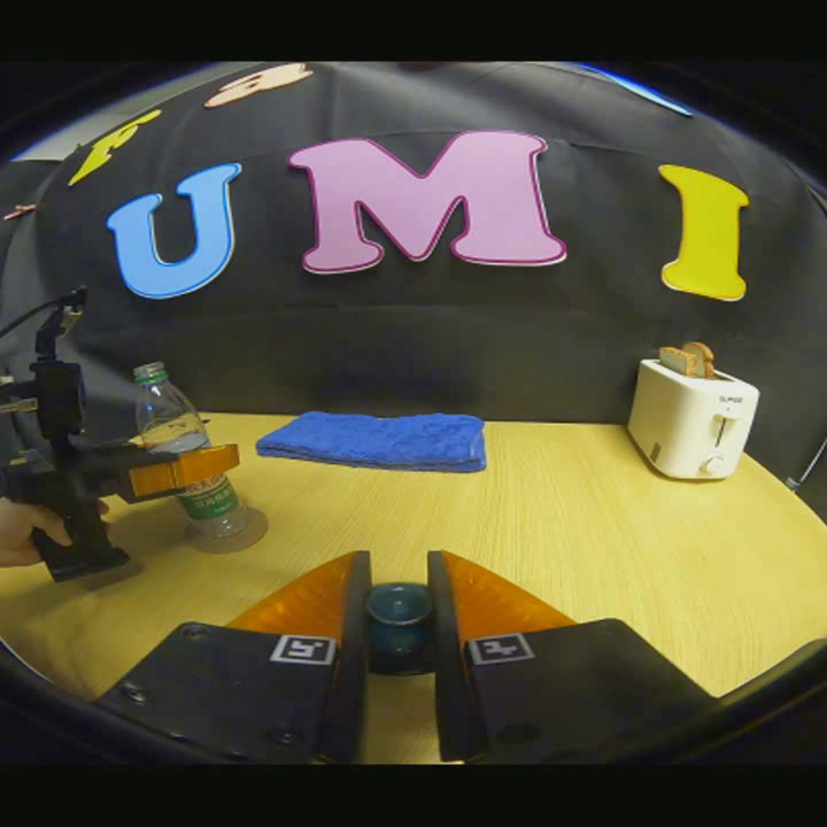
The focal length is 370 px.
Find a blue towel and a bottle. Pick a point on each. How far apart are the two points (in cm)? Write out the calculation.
Blue towel: pixel (433, 440), depth ≈ 51.6 cm
Bottle: pixel (168, 420), depth ≈ 26.0 cm
Offset in the image plane ≈ 24.0 cm
Depth offset = 51.6 - 26.0 = 25.6 cm
Distance = √(offset in the image plane² + depth offset²) = √(24.0² + 25.6²) = 35.1 cm
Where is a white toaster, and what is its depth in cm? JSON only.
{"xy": [694, 411], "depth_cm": 33.8}
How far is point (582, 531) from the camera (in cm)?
32.9
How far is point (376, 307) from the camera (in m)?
0.535
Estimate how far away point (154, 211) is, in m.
0.473
